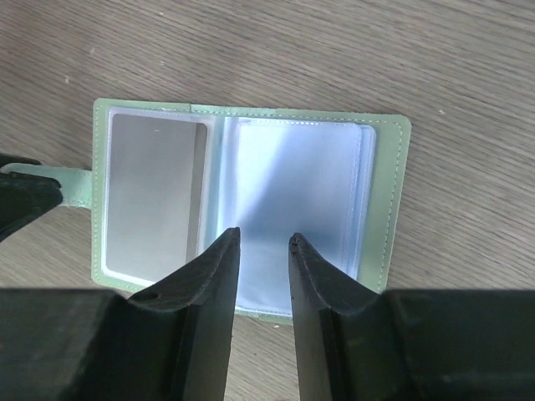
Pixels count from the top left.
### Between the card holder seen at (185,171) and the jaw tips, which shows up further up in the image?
In the image, the card holder seen at (185,171) appears further up.

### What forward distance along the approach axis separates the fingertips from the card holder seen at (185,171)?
0.036 metres along the approach axis.

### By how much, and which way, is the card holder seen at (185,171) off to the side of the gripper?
0.040 metres left, roughly.

